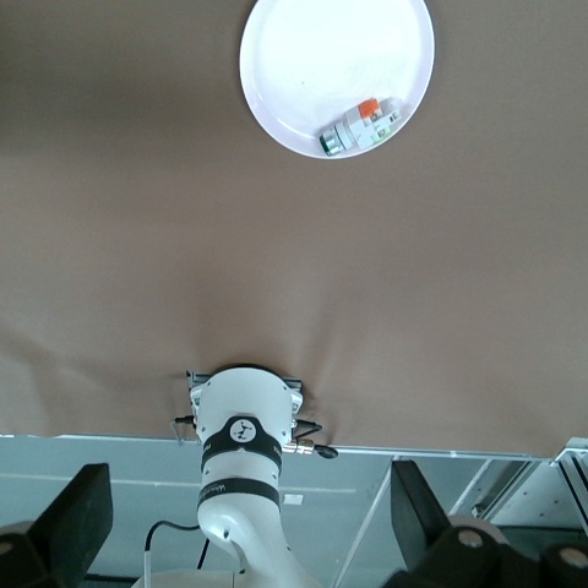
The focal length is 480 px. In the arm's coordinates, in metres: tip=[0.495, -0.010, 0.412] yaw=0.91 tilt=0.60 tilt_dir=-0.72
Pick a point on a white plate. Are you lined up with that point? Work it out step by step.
White plate: pixel (319, 58)
Where the gripper would land if lowered straight down: (280, 85)
Error right in the picture ≈ 0.037 m
Error up in the picture ≈ 0.025 m
Picture right, in the arm's axes = (cos(yaw), sin(yaw)) = (cos(0.91), sin(0.91)) = (0.614, 0.790)
Picture up, in the arm's axes = (-sin(yaw), cos(yaw)) = (-0.790, 0.614)
Move = error right × picture right + error up × picture up = 0.037 × (0.614, 0.790) + 0.025 × (-0.790, 0.614) = (0.003, 0.045) m
Goal = tip + move = (0.495, -0.010) + (0.003, 0.045) = (0.498, 0.035) m
Distance to move = √(0.003² + 0.045²) = 0.045 m
Lined up (within 0.02 m)? 0.045 ≥ 0.02, so no
